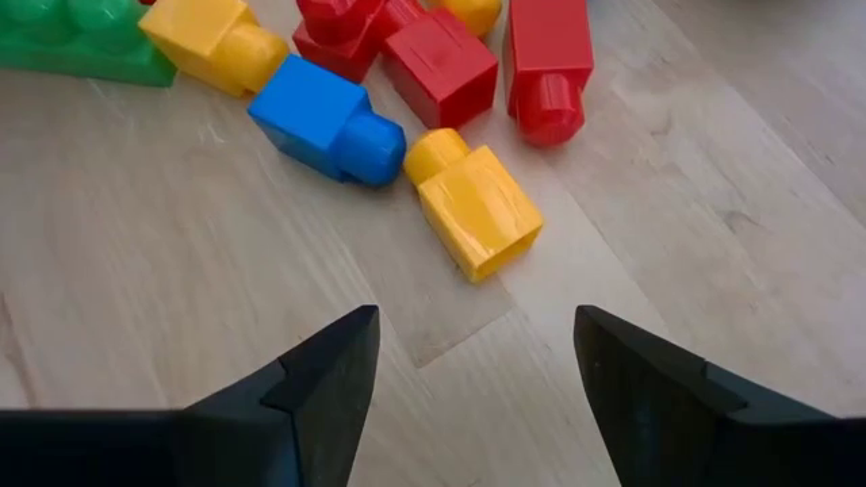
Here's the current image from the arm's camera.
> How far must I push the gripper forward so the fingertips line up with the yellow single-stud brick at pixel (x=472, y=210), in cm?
5.7 cm.
